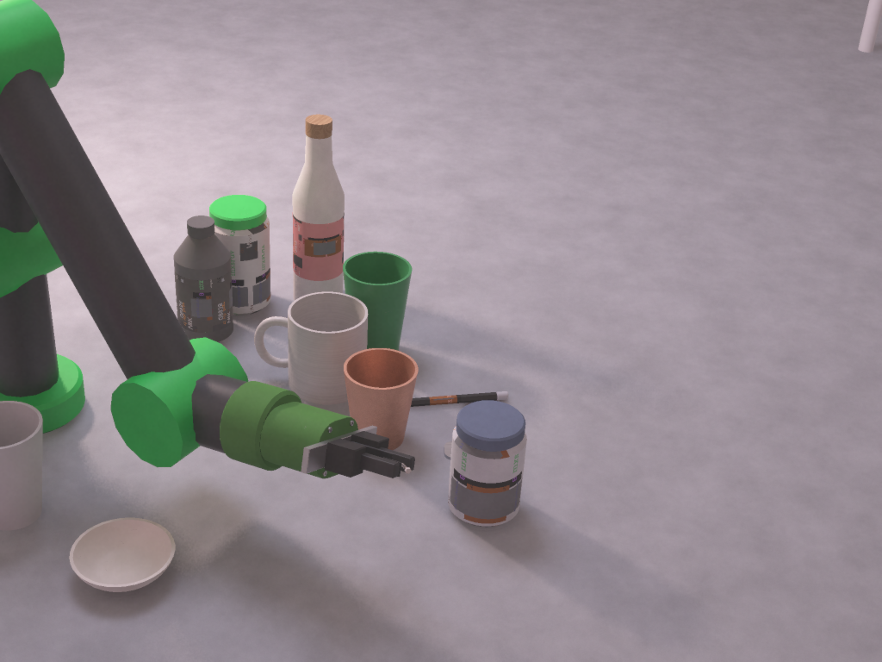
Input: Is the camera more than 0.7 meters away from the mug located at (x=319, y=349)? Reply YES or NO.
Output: YES.
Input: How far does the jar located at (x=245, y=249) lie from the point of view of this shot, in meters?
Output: 1.47
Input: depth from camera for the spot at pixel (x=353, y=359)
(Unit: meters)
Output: 1.30
